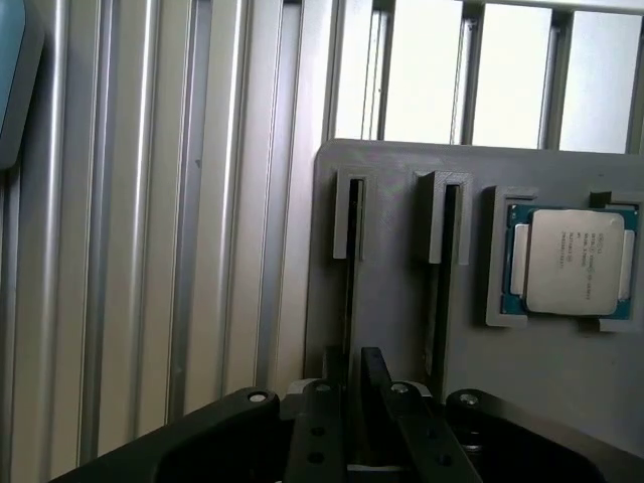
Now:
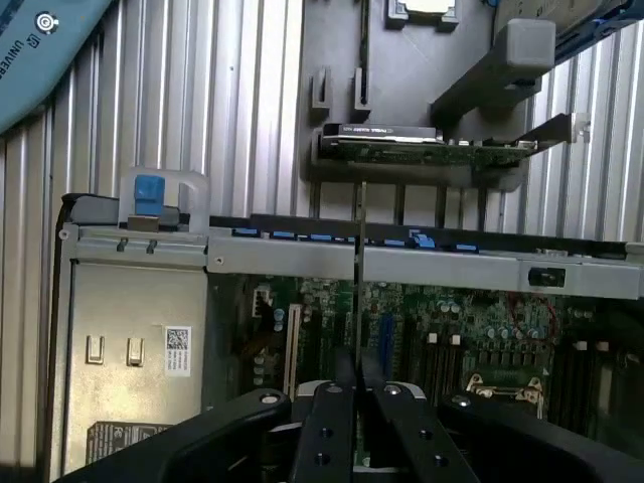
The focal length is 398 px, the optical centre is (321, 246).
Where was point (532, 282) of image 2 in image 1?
out of view
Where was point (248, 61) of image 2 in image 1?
[200, 377]
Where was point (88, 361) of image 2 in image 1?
out of view
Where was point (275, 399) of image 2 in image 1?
on the gripper
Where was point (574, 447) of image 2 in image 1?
on the gripper
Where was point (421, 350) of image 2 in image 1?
out of view
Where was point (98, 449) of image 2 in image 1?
out of view
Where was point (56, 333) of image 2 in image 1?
out of view
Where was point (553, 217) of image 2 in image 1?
out of view
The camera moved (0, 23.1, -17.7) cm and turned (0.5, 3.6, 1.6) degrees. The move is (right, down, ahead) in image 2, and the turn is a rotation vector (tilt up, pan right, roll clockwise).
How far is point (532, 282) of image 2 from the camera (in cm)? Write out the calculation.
Match in image 1: out of view, so can't triangulate
Depth ≈ 20.5 cm
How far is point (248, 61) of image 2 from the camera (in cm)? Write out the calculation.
Match in image 1: (200, 377)
Lens distortion: small
Without the rotation = (200, 377) rotated by (-0.5, -3.6, -1.6) degrees = (176, 387)
Parallax in y = 387 - 61 = 326 px
Pixels from centre = 387 - 246 = 141 px
Depth = (focal length * move down - pixels from centre * move ahead) / parallax = (398 * 23.1 - 141 * (-17.7)) / 326 = (9193.8 - (-2495.7)) / 326 = 11689.5 / 326 = 35.9 cm
